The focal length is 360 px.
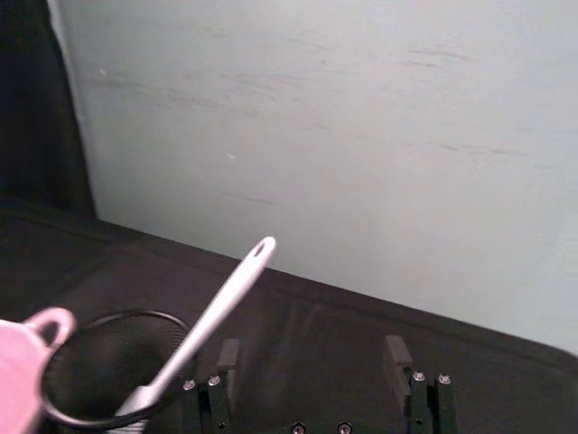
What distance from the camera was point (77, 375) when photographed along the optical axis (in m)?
0.226

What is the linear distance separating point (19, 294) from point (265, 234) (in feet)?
1.674

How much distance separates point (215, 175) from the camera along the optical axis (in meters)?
0.818

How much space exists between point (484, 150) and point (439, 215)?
0.145m

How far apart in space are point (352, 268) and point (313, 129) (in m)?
0.323

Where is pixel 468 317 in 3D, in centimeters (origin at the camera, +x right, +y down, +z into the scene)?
(39.3, 21.9, 77.3)

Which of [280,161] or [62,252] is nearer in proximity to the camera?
[62,252]

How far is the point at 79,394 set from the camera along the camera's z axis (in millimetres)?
227

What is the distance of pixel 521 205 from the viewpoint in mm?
640

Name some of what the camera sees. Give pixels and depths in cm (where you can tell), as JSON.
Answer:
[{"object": "mesh cup", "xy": [95, 374]}, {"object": "white spoon", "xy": [219, 308], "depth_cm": 20.3}]

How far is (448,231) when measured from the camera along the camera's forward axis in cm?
70.2

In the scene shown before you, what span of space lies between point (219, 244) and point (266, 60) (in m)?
0.451

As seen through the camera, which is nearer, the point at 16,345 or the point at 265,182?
the point at 16,345

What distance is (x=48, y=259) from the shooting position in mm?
462

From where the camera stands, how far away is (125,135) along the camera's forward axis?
852 millimetres

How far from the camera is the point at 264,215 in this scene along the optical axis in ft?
2.695

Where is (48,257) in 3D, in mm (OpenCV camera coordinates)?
(-316, 52, 464)

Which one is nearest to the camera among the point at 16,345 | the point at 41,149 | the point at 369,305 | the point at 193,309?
the point at 16,345
